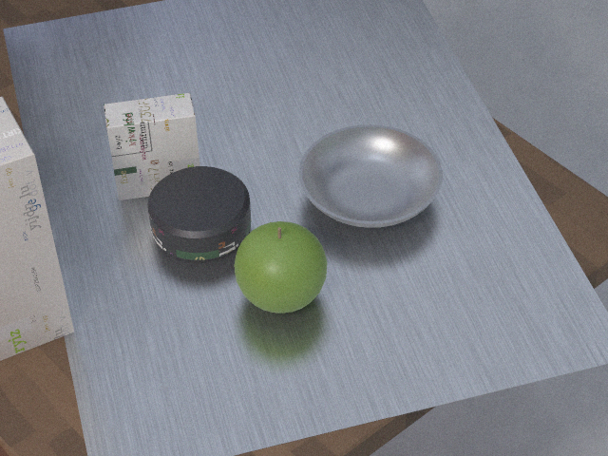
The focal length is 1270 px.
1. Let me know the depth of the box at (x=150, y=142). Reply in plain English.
105.8 cm, roughly.
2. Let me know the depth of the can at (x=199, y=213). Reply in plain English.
103.9 cm, roughly.
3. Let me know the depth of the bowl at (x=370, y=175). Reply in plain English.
111.2 cm, roughly.
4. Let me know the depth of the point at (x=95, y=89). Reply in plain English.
120.4 cm, roughly.
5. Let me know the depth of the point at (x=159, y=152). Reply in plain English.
106.8 cm, roughly.
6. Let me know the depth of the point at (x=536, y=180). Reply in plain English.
111.2 cm, roughly.
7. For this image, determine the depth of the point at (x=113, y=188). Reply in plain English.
I'd estimate 111.0 cm.
